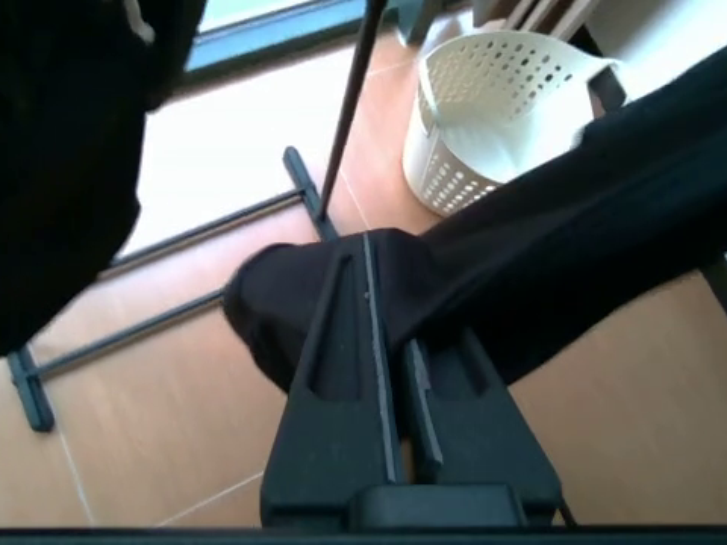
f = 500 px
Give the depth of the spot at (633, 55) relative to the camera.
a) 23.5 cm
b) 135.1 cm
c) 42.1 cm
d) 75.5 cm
b
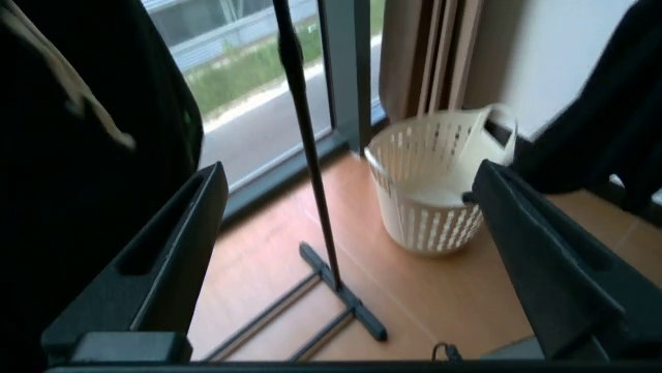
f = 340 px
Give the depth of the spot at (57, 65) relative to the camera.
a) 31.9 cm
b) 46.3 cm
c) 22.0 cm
a
